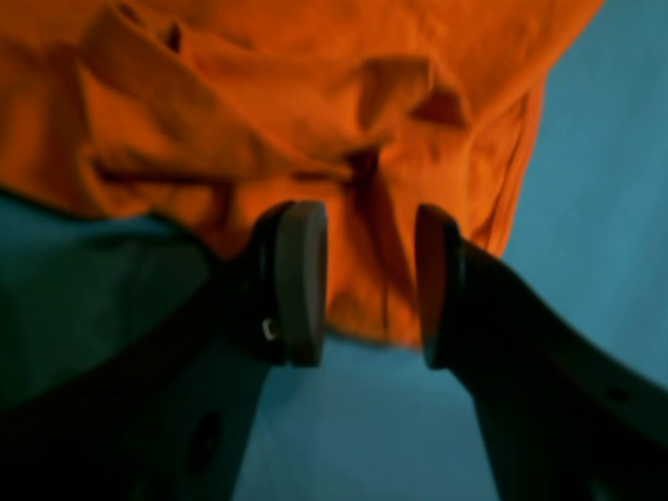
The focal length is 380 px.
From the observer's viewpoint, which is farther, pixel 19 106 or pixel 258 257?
pixel 19 106

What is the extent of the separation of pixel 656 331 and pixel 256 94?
23.2cm

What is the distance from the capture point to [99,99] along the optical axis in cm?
13.8

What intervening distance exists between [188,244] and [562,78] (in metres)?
0.20

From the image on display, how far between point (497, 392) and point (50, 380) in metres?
0.17

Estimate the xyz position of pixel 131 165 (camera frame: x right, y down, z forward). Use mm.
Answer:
(-74, -31, 147)

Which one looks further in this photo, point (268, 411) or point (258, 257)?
point (268, 411)

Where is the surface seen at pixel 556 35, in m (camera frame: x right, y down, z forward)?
(0.109, -0.105, 0.177)

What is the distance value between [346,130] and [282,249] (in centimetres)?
7.7

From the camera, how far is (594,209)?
18.6cm

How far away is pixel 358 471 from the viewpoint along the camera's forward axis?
17.6 centimetres

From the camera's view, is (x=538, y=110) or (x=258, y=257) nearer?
(x=258, y=257)

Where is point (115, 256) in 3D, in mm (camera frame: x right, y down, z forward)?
(-89, 2, 165)

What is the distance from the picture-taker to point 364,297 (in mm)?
158

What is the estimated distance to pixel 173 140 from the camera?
0.14 meters

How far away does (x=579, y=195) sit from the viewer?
18.5cm

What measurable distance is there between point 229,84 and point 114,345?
0.377 ft

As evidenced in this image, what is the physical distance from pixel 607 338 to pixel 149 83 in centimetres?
23.7

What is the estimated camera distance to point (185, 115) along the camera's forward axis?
138mm

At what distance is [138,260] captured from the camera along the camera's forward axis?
0.544 ft

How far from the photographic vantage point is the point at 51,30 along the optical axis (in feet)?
0.51
